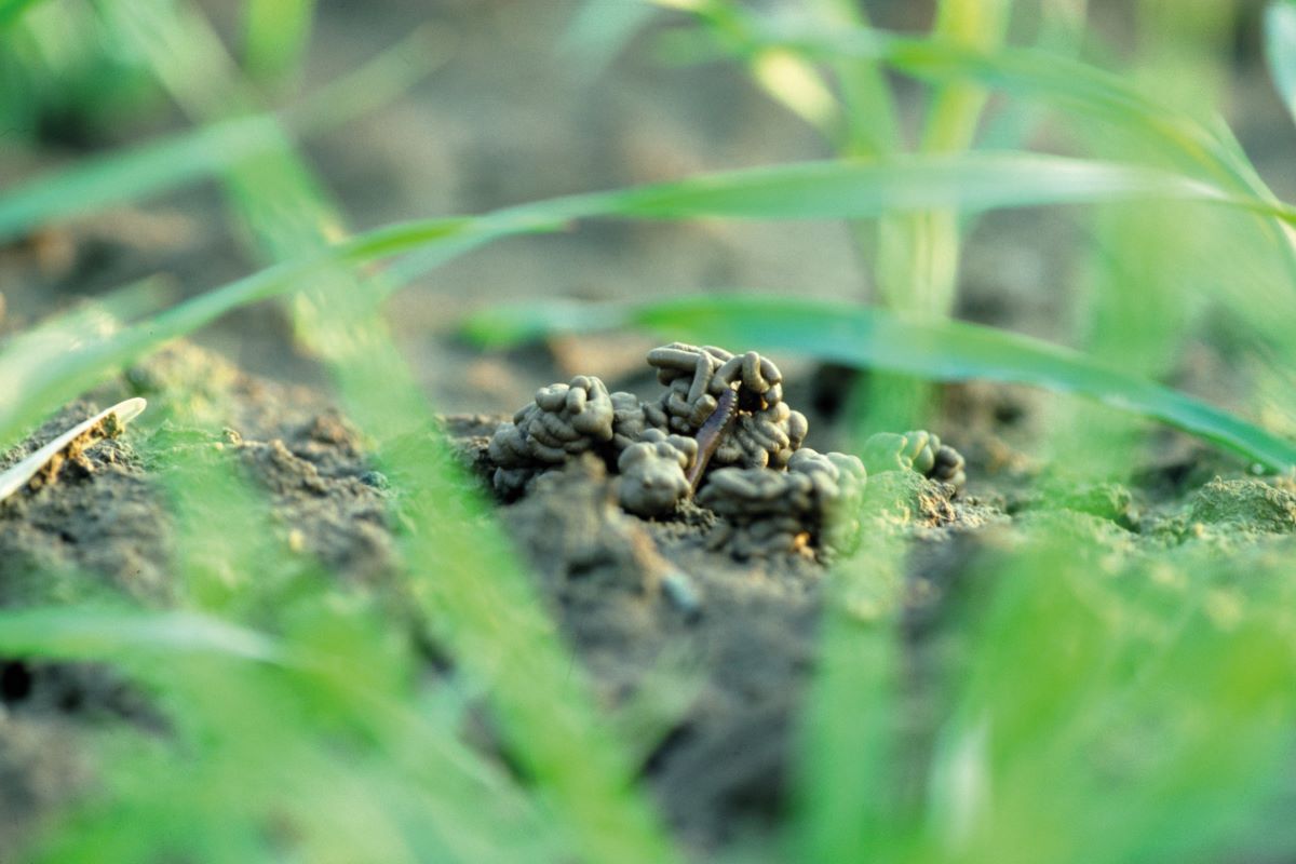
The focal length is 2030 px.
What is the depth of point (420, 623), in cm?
20.2
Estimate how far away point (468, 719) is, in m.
0.193
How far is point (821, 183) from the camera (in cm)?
24.1
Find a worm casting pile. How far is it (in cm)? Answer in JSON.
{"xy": [713, 450], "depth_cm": 23.7}
